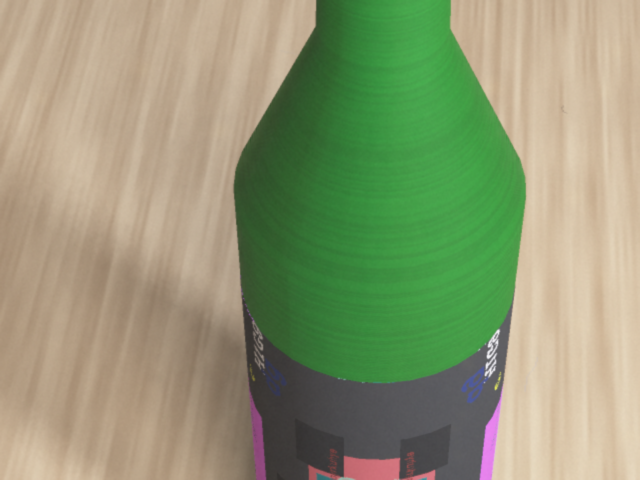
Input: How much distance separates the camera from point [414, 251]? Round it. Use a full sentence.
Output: The picture puts point [414, 251] at a depth of 39 centimeters.
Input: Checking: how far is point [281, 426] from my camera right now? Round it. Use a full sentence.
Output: Point [281, 426] appears at a camera distance of 45 centimeters.
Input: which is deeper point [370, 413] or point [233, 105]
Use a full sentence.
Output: Comparing point [233, 105] and point [370, 413], the more distant object is point [233, 105].
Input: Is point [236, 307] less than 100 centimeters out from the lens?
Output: yep
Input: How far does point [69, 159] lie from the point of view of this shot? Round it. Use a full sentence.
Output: The camera's distance to point [69, 159] comes out to 68 centimeters.
